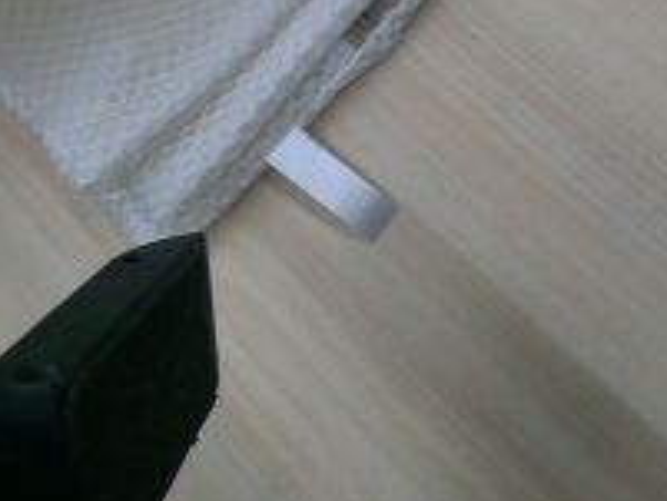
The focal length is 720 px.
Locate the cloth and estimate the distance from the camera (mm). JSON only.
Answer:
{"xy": [144, 14], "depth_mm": 192}

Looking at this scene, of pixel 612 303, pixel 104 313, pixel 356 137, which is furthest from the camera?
pixel 356 137

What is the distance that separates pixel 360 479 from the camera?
0.530ft

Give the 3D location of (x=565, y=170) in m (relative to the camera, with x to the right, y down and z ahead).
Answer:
(0.053, -0.018, 0.158)

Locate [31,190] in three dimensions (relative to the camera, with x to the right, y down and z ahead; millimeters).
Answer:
(-75, -15, 194)

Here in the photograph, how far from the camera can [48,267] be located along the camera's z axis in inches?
7.46

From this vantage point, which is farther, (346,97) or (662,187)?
(346,97)

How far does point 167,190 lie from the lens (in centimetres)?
18.2

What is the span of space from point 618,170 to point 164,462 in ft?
0.38

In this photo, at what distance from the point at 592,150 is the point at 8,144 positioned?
0.15 m

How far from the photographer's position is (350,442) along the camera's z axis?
0.536ft

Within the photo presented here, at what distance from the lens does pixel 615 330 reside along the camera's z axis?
15.1 cm

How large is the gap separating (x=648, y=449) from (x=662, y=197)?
0.06 metres

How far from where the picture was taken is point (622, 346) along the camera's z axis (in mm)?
150

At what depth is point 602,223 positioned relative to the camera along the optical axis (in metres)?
0.15

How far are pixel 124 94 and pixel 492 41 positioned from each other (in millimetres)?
93

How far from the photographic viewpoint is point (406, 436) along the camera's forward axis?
160mm

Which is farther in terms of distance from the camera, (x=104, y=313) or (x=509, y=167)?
(x=509, y=167)
